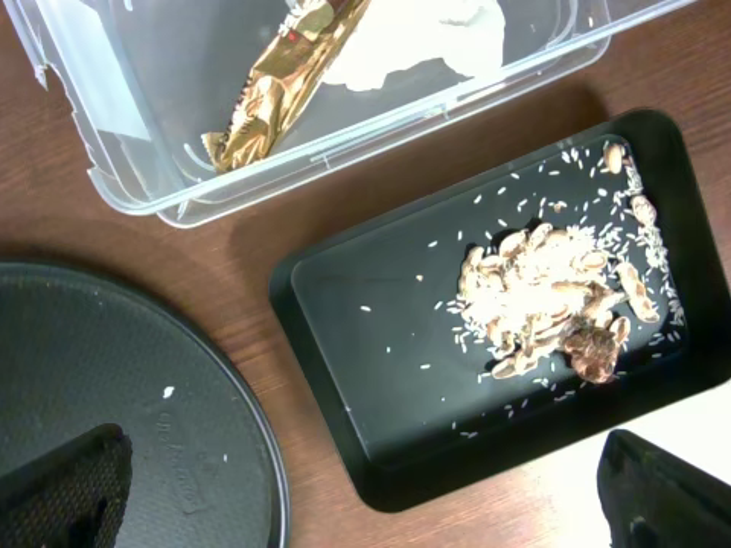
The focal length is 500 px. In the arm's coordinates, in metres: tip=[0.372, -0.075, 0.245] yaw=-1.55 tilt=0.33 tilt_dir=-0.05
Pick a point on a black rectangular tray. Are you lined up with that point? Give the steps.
Black rectangular tray: pixel (367, 321)
Spot straight below the gripper: (355, 285)
Offset right in the picture ≈ 0.008 m
Offset up in the picture ≈ -0.026 m
Picture right, in the arm's axes = (cos(yaw), sin(yaw)) = (cos(-1.55), sin(-1.55)) = (0.021, -1.000)
Picture up, in the arm's axes = (-sin(yaw), cos(yaw)) = (1.000, 0.021)
Move = offset right × picture right + offset up × picture up = 0.008 × (0.021, -1.000) + (-0.026) × (1.000, 0.021) = (-0.026, -0.009) m
Target = tip + move = (0.372, -0.075) + (-0.026, -0.009) = (0.346, -0.084) m
Length of the move = √((-0.026)² + (-0.009)²) = 0.028 m
Lined up (within 0.02 m)? 0.028 ≥ 0.02, so no
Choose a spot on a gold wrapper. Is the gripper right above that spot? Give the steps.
Gold wrapper: pixel (285, 75)
Spot straight below the gripper: (355, 285)
Offset right in the picture ≈ -0.041 m
Offset up in the picture ≈ 0.128 m
Picture right, in the arm's axes = (cos(yaw), sin(yaw)) = (cos(-1.55), sin(-1.55)) = (0.021, -1.000)
Picture up, in the arm's axes = (-sin(yaw), cos(yaw)) = (1.000, 0.021)
Move = offset right × picture right + offset up × picture up = -0.041 × (0.021, -1.000) + 0.128 × (1.000, 0.021) = (0.127, 0.044) m
Target = tip + move = (0.372, -0.075) + (0.127, 0.044) = (0.499, -0.031) m
Length of the move = √(0.127² + 0.044²) = 0.134 m
Lined up (within 0.02 m)? 0.134 ≥ 0.02, so no
